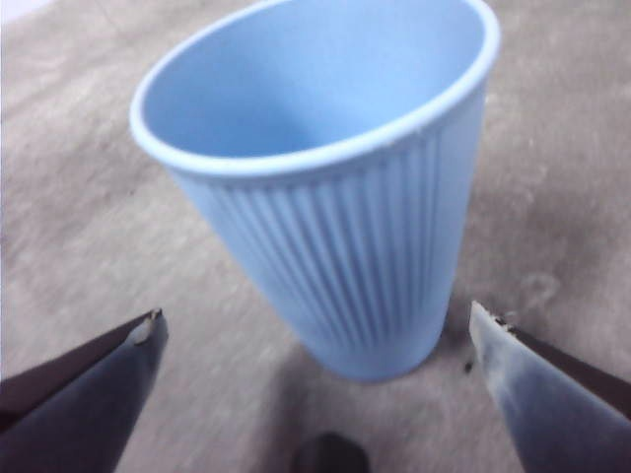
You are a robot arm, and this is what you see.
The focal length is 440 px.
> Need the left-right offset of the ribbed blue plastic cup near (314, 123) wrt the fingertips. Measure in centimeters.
left 0.3 cm
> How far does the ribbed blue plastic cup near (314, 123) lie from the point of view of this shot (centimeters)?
15.2 cm
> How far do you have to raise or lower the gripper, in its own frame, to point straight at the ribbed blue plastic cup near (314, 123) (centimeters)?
up 5.3 cm
